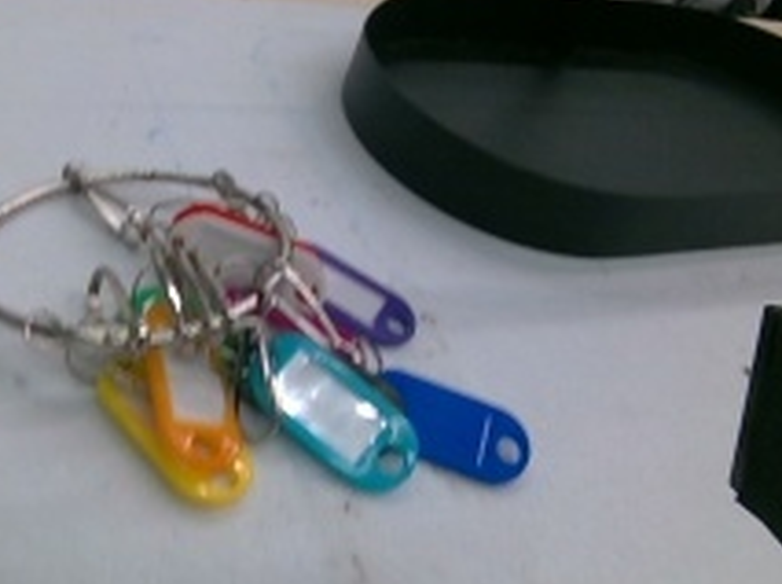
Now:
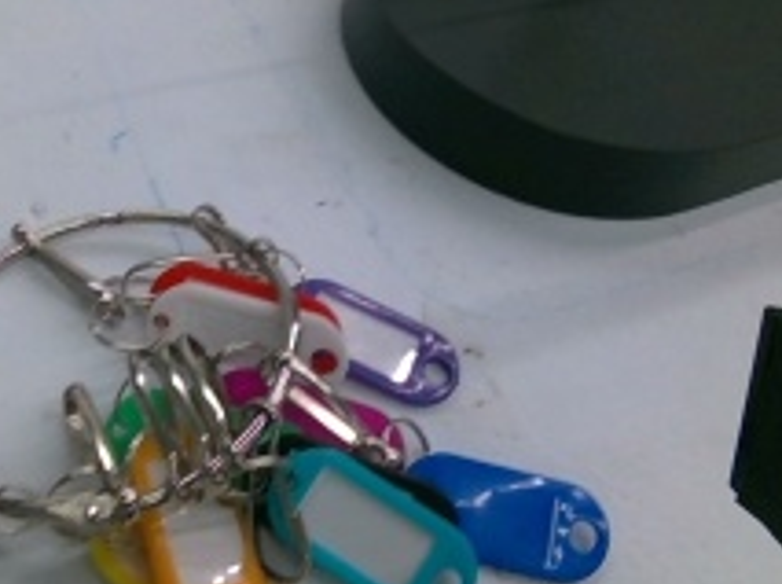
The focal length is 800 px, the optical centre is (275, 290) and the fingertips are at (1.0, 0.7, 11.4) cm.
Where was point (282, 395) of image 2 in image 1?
[272, 289]
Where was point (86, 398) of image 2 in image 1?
[110, 277]
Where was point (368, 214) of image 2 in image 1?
[351, 216]
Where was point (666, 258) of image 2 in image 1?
[593, 286]
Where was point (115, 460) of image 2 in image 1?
[132, 312]
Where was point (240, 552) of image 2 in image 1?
[222, 409]
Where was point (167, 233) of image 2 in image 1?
[189, 190]
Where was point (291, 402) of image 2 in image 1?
[277, 308]
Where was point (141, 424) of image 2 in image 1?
[155, 295]
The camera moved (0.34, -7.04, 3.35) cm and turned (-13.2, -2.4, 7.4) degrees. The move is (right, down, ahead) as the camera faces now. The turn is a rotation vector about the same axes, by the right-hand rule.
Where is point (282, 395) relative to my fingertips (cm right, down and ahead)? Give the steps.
Match in image 1: (272, 289)
Lens distortion: small
With the camera's turn undone = (272, 289) rotated by (13.2, 2.4, -7.4) degrees = (294, 100)
Disparity in y = 100 - 395 = -295 px
Pixels from centre = 100 - 290 = -190 px
Depth = (focal length * move down - pixels from centre * move ahead) / disparity = (800 * (-7.04) - (-190) * 3.35) / (-295) = (-5632 - (-636.5)) / (-295) = -4995.5 / (-295) = 16.9 cm
Right of the camera = (x - centre x) * depth / focal length = (282 - 275) * 16.9 / 800 = 0.1 cm
Down from the camera = (y - centre y) * depth / focal length = (395 - 290) * 16.9 / 800 = 2.2 cm
Offset = (right, down, depth) - fingertips = (0.1, 2.2, 16.9) - (1.0, 0.7, 11.4) = (-0.9, 1.5, 5.5) cm
Between the fingers? no
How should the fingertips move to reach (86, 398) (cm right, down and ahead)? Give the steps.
Match in image 1: (110, 277)
Lens distortion: small
With the camera's turn undone = (110, 277) rotated by (13.2, 2.4, -7.4) degrees = (128, 110)
Disparity in y = 110 - 398 = -288 px
Pixels from centre = 110 - 290 = -180 px
Depth = (focal length * move down - pixels from centre * move ahead) / disparity = (800 * (-7.04) - (-180) * 3.35) / (-288) = (-5632 - (-603)) / (-288) = -5029 / (-288) = 17.5 cm
Right of the camera = (x - centre x) * depth / focal length = (86 - 275) * 17.5 / 800 = -4.1 cm
Down from the camera = (y - centre y) * depth / focal length = (398 - 290) * 17.5 / 800 = 2.4 cm
Offset = (right, down, depth) - fingertips = (-4.1, 2.4, 17.5) - (1.0, 0.7, 11.4) = (-5.1, 1.7, 6.1) cm
Between the fingers? no
